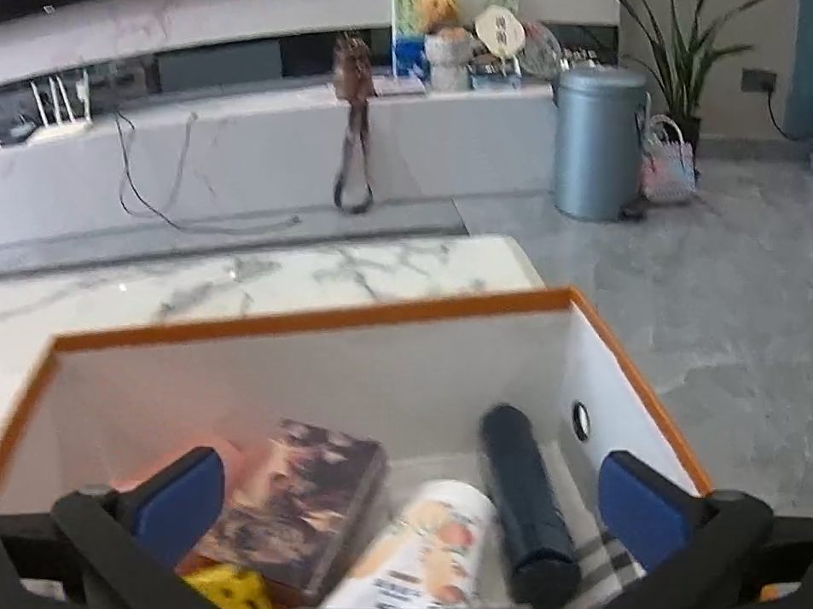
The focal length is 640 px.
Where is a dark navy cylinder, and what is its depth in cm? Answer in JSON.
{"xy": [521, 490], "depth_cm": 28.8}
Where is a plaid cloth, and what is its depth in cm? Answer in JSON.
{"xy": [594, 562], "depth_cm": 25.8}
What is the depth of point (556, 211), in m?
1.72
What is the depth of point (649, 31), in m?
1.84
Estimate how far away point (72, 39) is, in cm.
165.0
